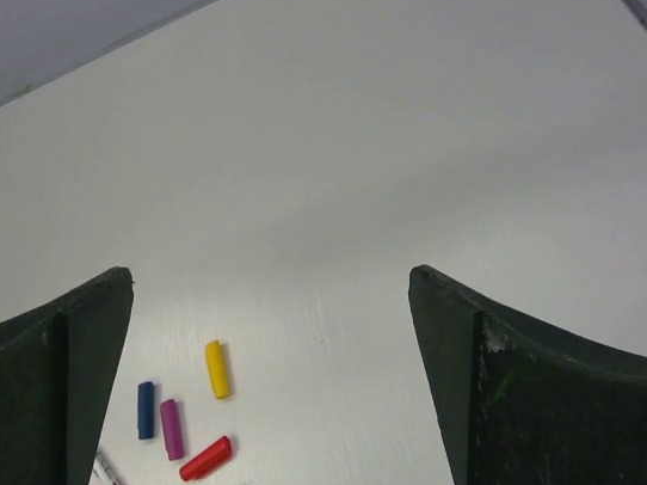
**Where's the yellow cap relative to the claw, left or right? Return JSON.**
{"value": "left"}

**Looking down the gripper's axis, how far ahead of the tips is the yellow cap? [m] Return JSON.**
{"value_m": 0.055}

